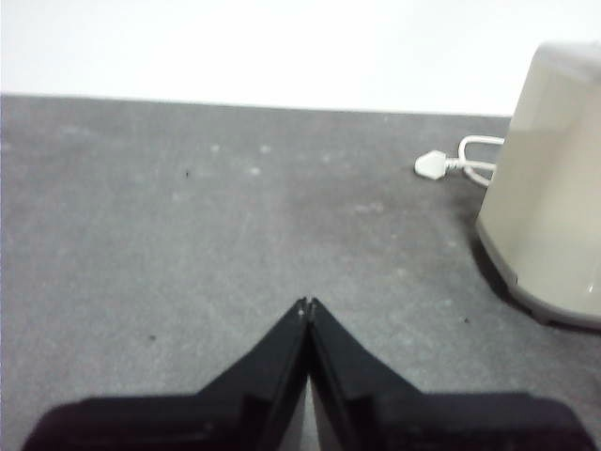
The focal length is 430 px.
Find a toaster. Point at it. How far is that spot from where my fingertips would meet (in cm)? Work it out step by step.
Where the fingertips would meet: pixel (311, 328), depth ~ 12.3 cm
Toaster: pixel (554, 188), depth ~ 27.9 cm
Ahead = object depth - fingertip depth = 27.9 - 12.3 = 15.6 cm
Right of the fingertips ~ 16.0 cm
Down from the fingertips ~ -5.4 cm
Straight-line distance = sqrt(ahead**2 + right**2 + down**2) = sqrt(15.6**2 + 16.0**2 + (-5.4)**2) = 23.0 cm
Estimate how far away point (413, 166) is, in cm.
54.8
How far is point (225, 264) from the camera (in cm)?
34.1
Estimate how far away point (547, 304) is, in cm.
30.1
